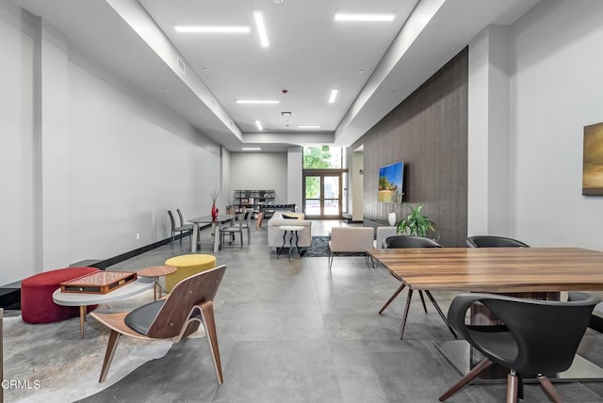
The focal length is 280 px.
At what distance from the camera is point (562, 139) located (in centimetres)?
304

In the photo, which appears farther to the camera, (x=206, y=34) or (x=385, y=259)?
(x=206, y=34)

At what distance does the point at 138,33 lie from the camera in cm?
392

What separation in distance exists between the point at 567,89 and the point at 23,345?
5.76m

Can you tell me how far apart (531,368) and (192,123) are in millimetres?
9511

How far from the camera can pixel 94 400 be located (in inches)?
70.8

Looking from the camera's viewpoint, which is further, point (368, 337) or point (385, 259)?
point (368, 337)

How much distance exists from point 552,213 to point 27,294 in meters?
5.59

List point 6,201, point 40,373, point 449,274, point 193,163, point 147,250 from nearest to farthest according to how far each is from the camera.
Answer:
1. point 449,274
2. point 40,373
3. point 6,201
4. point 147,250
5. point 193,163

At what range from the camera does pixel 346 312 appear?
317 cm

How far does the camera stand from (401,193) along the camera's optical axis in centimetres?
668

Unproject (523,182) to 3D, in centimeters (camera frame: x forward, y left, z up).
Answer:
(354, -277, 24)

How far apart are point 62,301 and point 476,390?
326cm

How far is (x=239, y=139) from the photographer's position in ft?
37.6

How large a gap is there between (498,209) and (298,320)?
301cm

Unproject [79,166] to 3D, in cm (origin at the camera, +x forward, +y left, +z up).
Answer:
(442, 346, 55)

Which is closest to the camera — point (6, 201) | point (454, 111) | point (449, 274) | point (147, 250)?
point (449, 274)

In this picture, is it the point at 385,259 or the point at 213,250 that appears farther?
the point at 213,250

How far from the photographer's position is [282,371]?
2107 mm

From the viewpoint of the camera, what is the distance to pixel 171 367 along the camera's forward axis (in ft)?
7.05

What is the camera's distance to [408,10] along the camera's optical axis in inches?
161

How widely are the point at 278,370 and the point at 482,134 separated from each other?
3.83 meters

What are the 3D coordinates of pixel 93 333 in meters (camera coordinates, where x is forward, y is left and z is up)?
(2.65, 1.94, -1.24)
